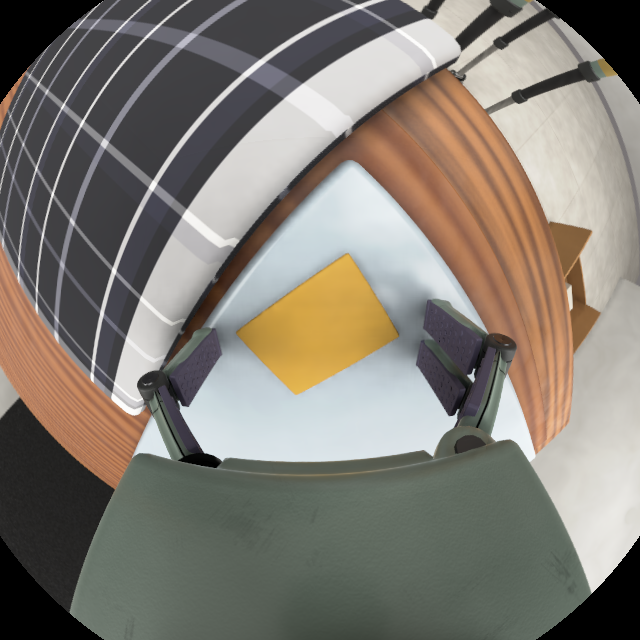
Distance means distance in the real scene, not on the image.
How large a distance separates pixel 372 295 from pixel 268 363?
0.246 feet

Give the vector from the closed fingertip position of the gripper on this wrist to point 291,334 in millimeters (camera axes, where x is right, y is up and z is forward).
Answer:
(-17, 2, 3)

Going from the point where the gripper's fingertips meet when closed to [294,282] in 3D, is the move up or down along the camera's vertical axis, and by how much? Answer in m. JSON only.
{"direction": "up", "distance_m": 0.031}

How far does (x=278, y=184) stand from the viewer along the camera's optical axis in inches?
3.66

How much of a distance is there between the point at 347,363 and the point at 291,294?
0.06m

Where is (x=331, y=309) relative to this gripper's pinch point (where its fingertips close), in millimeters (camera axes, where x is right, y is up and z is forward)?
(6, 16, -3)

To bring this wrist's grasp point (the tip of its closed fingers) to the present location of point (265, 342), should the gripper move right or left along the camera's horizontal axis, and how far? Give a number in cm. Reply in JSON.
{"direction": "left", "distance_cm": 3.3}

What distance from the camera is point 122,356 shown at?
0.13m

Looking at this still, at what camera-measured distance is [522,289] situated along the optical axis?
0.458ft

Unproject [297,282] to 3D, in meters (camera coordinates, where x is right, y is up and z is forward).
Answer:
(-0.012, 0.020, 0.123)

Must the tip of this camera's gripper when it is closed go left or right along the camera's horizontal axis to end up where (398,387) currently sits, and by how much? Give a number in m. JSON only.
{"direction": "right", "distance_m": 0.056}

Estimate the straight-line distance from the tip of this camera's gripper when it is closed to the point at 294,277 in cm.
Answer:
3.7

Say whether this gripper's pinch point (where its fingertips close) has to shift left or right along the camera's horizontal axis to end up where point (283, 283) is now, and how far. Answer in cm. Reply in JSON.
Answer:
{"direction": "left", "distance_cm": 2.0}

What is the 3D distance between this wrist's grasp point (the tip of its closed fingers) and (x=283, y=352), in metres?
0.03

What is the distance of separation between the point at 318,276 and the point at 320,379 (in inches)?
2.64

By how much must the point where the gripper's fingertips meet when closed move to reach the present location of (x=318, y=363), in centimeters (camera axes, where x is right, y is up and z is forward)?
(-0.1, -1.6, 1.1)

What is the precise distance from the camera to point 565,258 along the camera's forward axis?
23.56 inches

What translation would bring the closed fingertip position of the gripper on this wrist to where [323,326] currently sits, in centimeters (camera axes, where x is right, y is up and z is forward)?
(0.2, 0.7, 0.1)

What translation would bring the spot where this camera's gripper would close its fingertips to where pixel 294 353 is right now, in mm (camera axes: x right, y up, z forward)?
(-16, -10, 8)

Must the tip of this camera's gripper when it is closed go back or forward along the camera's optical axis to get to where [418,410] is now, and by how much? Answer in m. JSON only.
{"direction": "forward", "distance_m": 0.038}
